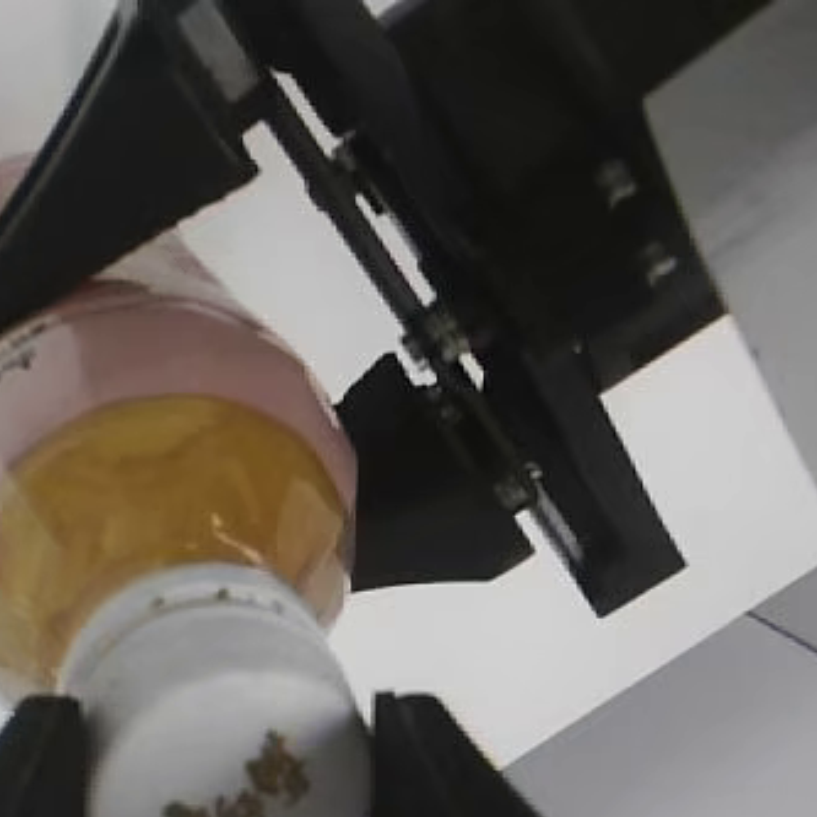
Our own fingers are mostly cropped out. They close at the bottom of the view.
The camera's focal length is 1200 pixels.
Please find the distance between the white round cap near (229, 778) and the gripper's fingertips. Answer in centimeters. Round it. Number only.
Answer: 1
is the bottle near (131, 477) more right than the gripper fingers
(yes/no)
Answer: No.
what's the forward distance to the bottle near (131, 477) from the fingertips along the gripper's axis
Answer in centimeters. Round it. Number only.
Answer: 3
